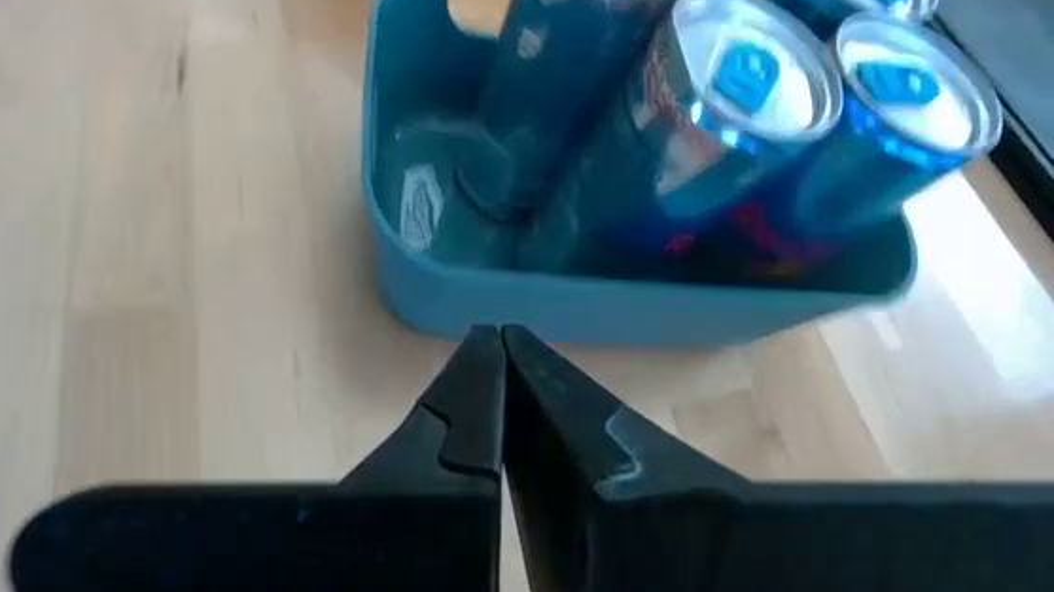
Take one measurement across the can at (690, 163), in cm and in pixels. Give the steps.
Real size ≈ 4.8 cm
Opposite edges: (610, 110), (742, 198)
Apparent size = √((742 - 610)² + (198 - 110)²) = 159 px
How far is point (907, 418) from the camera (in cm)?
28.2
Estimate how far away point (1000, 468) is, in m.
0.28
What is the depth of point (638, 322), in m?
0.23
